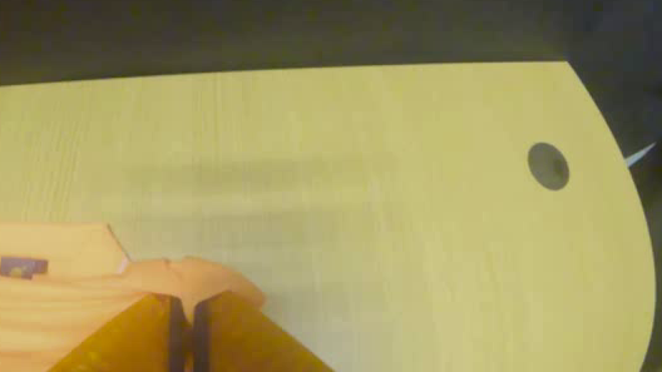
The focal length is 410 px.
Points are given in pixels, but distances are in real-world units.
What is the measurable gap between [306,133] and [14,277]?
0.280 m

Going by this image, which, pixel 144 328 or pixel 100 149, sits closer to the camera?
pixel 144 328

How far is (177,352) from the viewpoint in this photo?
0.099 m

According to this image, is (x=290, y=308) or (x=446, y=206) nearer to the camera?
(x=290, y=308)

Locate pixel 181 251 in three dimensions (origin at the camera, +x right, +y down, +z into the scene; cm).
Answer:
(-10.6, 5.7, 28.0)

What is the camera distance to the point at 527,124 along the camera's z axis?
400 mm

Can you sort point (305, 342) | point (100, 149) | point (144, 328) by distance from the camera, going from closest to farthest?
point (144, 328) < point (305, 342) < point (100, 149)

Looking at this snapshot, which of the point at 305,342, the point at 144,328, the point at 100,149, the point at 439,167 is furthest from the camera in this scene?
the point at 439,167

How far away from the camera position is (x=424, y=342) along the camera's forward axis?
0.901 feet

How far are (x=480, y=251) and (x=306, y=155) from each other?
178mm

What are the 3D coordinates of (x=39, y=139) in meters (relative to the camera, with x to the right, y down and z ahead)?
(-0.261, -0.040, 0.292)

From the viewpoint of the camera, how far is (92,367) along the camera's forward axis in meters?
0.082

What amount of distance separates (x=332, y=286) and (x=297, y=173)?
0.356ft

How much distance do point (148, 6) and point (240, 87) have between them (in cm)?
12.6

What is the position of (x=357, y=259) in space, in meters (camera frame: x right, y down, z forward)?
(0.023, 0.063, 0.303)

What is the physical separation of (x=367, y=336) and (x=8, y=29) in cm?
41.3

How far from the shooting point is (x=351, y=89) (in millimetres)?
386

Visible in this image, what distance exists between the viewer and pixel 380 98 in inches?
15.18

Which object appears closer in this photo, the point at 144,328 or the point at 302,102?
the point at 144,328

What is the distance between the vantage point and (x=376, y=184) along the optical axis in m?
0.338

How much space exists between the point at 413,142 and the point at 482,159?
73 mm

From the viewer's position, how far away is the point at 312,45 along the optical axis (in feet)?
1.182

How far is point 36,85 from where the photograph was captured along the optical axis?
0.318m
